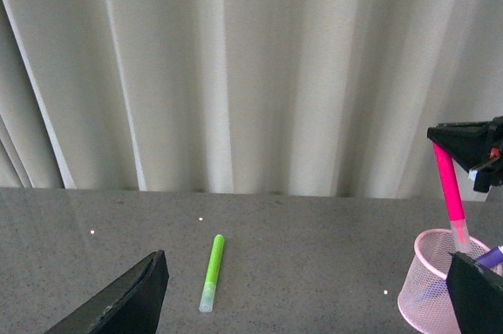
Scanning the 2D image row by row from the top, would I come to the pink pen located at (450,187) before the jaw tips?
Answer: yes
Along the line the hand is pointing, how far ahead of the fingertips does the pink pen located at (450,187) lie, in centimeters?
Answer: about 22.2 cm
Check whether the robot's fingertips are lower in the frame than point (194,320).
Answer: no
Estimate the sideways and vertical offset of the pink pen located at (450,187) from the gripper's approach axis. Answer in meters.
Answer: 0.168 m right / 0.098 m down
